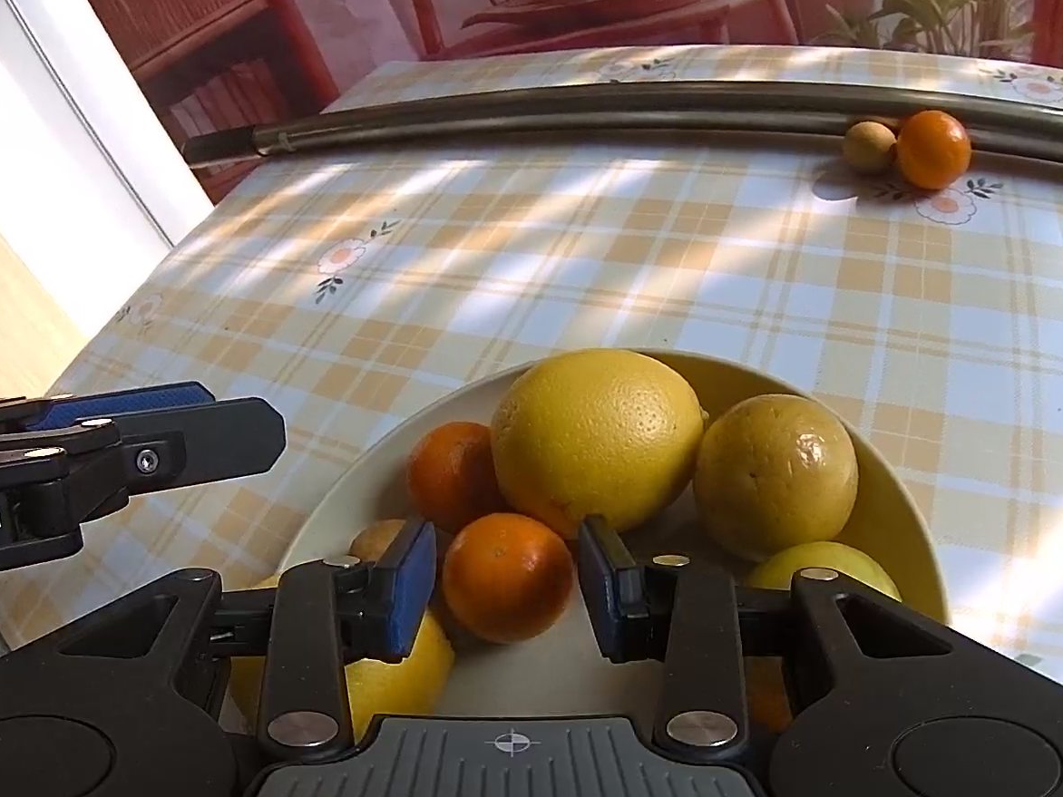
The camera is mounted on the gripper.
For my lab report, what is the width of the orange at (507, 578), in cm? 2.8cm
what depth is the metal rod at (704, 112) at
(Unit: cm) 33.1cm
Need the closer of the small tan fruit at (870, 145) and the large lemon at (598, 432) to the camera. the large lemon
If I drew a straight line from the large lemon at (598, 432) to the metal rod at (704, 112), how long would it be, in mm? 236mm
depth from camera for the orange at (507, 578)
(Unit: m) 0.139m
